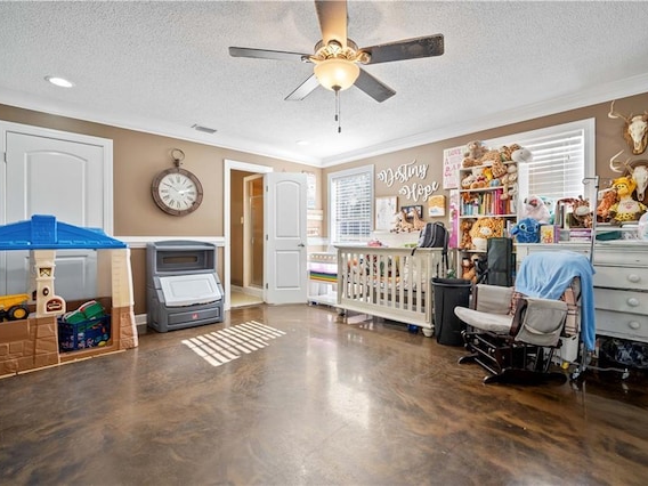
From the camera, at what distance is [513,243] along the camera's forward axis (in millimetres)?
3355

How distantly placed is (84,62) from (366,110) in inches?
102

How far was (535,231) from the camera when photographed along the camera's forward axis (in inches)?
118

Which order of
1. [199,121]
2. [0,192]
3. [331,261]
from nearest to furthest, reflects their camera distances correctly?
[0,192] → [199,121] → [331,261]

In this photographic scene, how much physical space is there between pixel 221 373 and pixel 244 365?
0.68ft

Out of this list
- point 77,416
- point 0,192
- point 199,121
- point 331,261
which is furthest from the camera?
point 331,261

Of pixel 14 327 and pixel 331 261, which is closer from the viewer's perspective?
pixel 14 327

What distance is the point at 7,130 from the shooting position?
333 centimetres

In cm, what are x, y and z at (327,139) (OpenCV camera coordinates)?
(7, -150, 480)

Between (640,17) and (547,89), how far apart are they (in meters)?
1.02

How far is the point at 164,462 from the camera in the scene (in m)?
1.57

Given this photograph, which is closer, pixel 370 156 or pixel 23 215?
pixel 23 215

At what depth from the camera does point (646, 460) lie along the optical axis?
4.98ft

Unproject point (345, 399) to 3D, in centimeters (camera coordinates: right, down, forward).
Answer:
(14, 101, 214)

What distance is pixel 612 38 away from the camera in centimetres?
230

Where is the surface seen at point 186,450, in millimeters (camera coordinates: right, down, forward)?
(-680, 1029, 1664)

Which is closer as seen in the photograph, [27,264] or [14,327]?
[14,327]

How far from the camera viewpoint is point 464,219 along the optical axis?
12.9 ft

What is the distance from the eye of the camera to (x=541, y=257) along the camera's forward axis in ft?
8.52

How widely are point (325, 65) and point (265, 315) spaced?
3.31 metres

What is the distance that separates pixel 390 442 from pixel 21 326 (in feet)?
9.44

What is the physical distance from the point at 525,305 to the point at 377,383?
1162mm

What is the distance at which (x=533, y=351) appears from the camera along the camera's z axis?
261 centimetres
